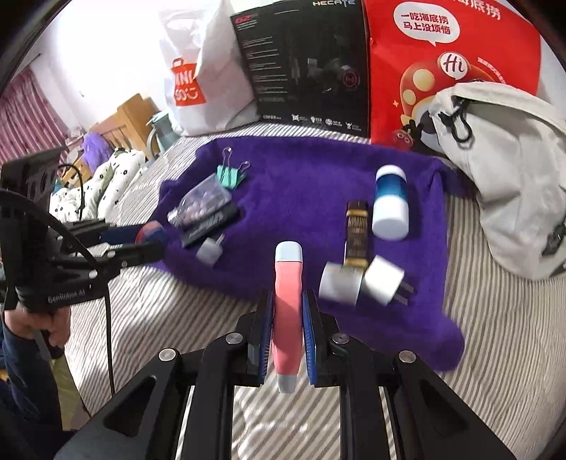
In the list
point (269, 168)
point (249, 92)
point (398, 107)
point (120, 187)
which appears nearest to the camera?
point (398, 107)

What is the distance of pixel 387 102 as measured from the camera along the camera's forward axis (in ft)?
0.718

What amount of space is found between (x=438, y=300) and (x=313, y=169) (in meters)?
0.213

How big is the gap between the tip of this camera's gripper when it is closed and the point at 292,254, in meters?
0.029

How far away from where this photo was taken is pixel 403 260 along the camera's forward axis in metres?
0.184

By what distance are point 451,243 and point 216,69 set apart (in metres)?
0.420

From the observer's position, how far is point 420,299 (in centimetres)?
15.0

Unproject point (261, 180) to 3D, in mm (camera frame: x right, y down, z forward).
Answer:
(-34, -79, 280)

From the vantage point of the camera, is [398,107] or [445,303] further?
[398,107]

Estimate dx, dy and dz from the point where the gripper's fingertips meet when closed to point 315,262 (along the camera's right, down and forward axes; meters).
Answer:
(0.025, -0.016, 0.074)

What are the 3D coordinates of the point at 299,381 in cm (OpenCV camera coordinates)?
(1.0, 11.5, 15.2)

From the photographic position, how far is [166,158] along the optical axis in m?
0.411

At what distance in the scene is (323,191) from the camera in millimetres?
249

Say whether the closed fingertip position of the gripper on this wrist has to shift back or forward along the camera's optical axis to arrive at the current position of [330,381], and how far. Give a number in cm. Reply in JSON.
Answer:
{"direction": "back", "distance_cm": 6.4}

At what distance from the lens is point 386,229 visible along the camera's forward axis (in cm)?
18.6

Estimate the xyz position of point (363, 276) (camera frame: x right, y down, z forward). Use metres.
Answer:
(0.059, 0.028, 0.161)

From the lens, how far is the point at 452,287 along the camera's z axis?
6.40 inches

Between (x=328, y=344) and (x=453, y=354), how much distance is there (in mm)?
136

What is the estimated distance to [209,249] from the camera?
0.699 ft

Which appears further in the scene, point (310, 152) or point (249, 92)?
point (249, 92)

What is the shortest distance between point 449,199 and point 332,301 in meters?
0.197

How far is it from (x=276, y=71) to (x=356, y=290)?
1.101ft

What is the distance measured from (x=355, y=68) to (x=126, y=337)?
1.496 feet

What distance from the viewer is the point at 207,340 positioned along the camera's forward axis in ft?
0.606

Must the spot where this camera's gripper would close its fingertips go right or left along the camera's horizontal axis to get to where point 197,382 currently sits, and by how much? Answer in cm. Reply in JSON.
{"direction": "left", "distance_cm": 3.0}

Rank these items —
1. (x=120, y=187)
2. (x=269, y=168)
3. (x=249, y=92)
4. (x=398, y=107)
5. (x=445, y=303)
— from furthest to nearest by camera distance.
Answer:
1. (x=120, y=187)
2. (x=249, y=92)
3. (x=269, y=168)
4. (x=398, y=107)
5. (x=445, y=303)

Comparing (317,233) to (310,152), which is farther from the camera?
(310,152)
